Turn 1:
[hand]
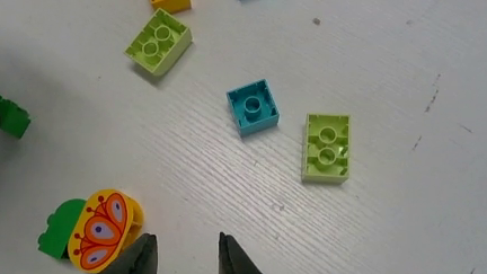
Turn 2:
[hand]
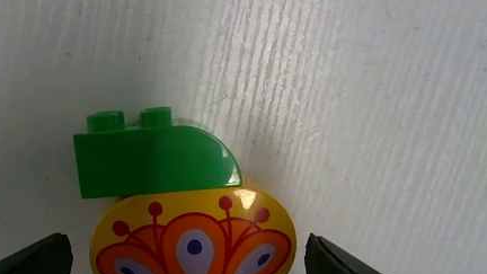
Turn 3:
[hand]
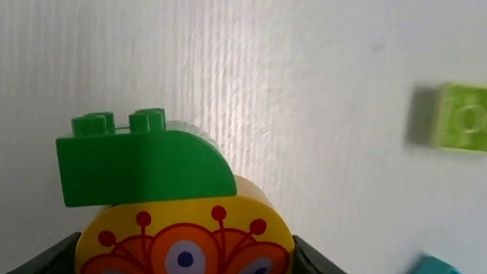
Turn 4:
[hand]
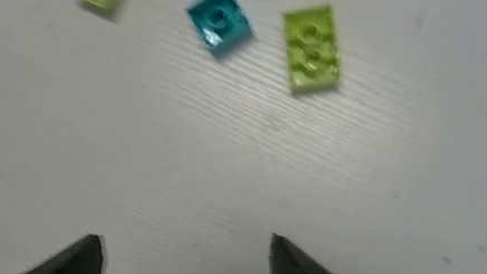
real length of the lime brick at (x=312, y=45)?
Approx. 51 mm
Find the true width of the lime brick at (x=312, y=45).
Approx. 32 mm
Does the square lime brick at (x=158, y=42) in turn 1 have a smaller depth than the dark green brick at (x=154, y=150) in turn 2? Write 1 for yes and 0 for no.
0
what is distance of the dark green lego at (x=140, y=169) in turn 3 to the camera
Approx. 118 mm
